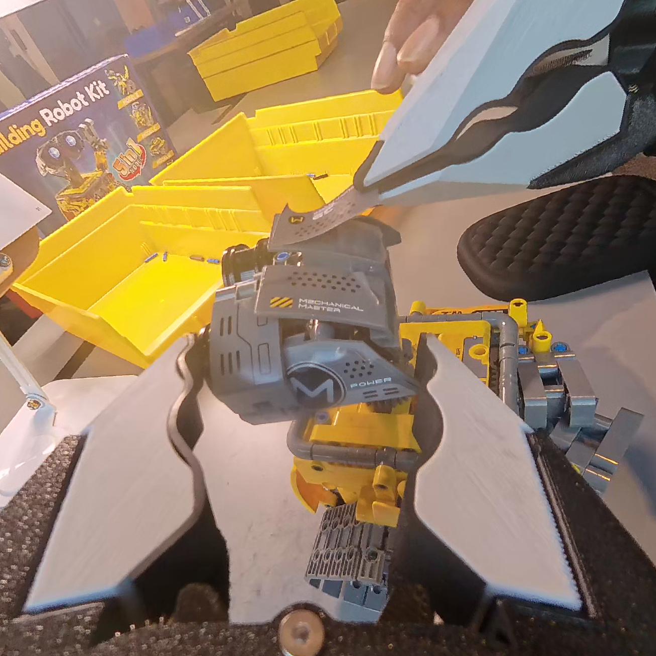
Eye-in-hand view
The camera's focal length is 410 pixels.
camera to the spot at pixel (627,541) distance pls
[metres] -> 0.066 m
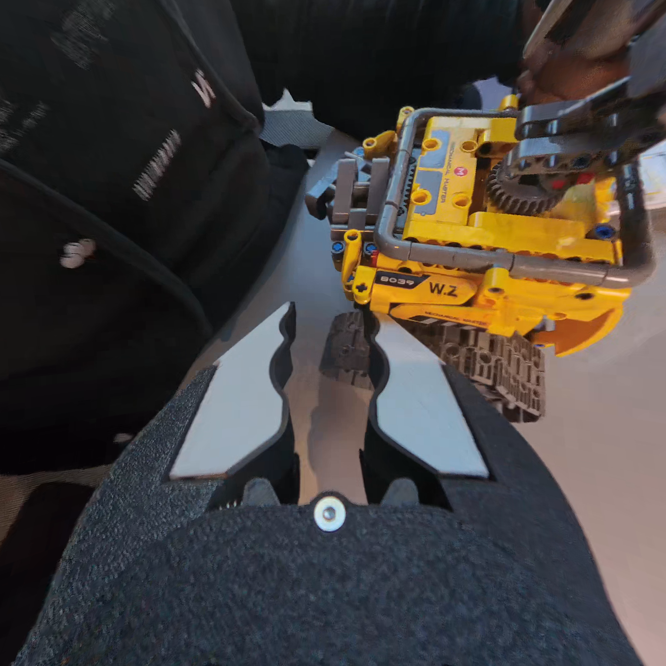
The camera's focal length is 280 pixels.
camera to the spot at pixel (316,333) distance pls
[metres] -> 0.222 m
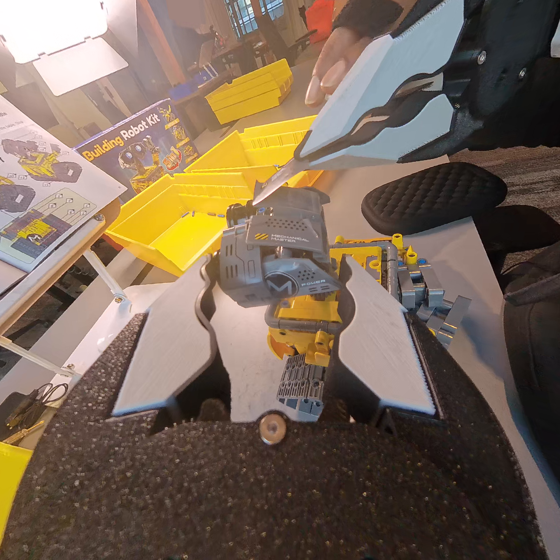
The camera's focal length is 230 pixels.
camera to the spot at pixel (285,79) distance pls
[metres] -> 0.928 m
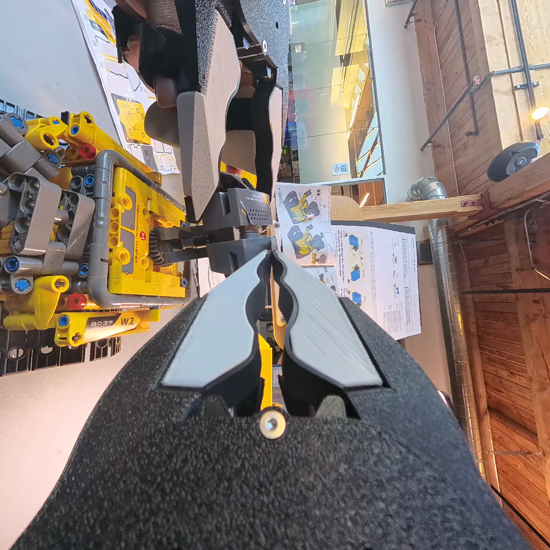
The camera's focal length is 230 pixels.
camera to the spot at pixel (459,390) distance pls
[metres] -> 2.860 m
